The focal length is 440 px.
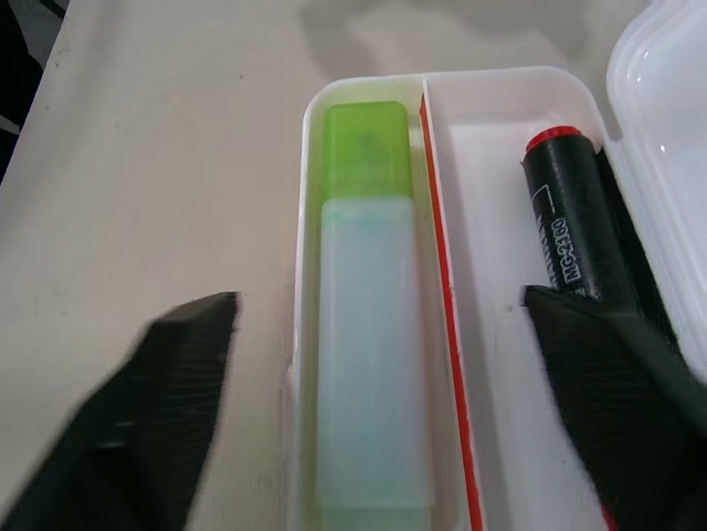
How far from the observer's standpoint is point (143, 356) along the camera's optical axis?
0.068 meters

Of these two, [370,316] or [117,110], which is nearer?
[370,316]

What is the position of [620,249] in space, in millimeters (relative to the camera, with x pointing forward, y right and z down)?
(122, 77, -4)

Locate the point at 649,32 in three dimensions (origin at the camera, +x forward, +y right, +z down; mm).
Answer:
(132, 93, -71)

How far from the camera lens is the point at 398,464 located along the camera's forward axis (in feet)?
0.329

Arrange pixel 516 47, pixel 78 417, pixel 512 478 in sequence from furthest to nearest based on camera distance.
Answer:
pixel 516 47 → pixel 512 478 → pixel 78 417

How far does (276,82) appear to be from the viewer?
0.177 meters

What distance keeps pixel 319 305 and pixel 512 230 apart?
0.226ft

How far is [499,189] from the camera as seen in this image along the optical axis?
0.147 m

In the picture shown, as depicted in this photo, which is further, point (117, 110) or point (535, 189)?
point (117, 110)

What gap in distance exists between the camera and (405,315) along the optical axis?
0.113 metres

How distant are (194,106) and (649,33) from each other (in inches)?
6.33

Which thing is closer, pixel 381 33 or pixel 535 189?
pixel 535 189

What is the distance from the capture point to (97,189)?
0.163 metres

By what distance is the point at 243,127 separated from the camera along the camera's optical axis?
0.169m

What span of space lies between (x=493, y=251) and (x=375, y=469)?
7.6 centimetres

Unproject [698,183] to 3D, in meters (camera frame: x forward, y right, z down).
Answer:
(0.116, 0.095, -0.022)

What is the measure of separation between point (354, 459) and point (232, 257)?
75mm

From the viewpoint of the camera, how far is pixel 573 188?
128 millimetres

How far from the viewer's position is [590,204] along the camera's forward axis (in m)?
0.126

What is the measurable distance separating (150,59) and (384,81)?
0.368 ft

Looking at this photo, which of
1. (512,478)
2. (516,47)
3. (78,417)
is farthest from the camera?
(516,47)

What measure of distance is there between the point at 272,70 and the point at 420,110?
6.7cm
